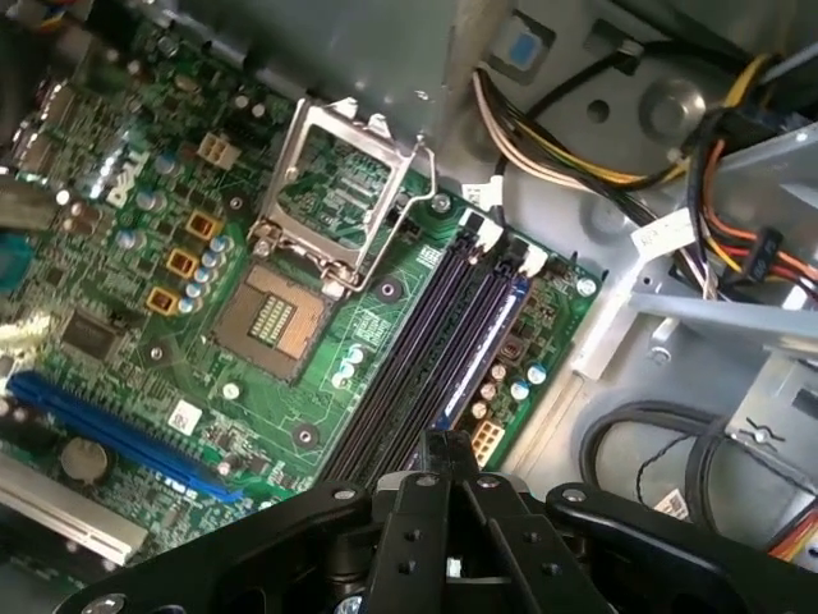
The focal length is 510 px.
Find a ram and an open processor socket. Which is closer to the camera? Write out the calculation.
Ram: at (486, 344), depth ≈ 19.7 cm
Open processor socket: at (276, 312), depth ≈ 21.9 cm
Compare the depths: 19.7 < 21.9
Closer to the camera: ram
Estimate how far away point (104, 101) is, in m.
0.212
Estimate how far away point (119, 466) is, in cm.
22.7
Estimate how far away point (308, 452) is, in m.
0.226
